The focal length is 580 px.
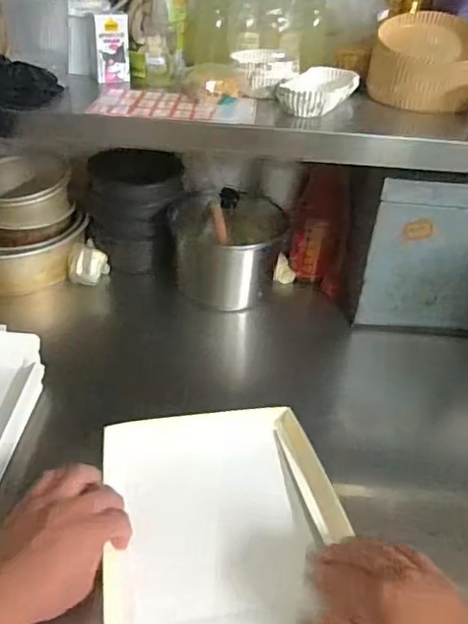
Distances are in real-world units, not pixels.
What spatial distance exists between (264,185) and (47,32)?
413 mm

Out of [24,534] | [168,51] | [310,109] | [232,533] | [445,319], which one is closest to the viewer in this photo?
[24,534]

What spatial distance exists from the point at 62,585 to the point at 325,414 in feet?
2.074

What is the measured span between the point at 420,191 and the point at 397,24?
9.77 inches

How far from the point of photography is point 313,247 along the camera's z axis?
0.961 meters

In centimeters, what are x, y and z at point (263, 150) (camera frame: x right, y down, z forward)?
(4.8, -27.1, 95.5)

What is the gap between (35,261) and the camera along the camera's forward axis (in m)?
0.926

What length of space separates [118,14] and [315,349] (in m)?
0.639

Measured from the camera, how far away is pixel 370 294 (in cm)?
87.2

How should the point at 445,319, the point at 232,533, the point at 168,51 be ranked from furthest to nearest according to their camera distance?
the point at 445,319 → the point at 168,51 → the point at 232,533

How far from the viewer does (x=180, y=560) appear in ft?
1.916

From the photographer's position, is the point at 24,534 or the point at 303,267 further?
the point at 303,267

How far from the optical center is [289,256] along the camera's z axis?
980mm

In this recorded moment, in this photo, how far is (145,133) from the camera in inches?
36.50

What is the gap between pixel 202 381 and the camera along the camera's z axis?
102.3cm

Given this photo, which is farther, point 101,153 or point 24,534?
point 101,153

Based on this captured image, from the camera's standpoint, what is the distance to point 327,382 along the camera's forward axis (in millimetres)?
1055

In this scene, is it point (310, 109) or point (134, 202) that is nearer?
point (310, 109)

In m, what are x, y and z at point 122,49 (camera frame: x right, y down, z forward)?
(-0.155, -0.364, 0.782)

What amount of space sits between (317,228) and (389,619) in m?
0.614

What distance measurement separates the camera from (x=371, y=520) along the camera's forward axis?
1071mm

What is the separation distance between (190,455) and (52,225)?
486mm

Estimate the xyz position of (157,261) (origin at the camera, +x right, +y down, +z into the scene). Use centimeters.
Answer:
(-13.7, -9.2, 102.2)
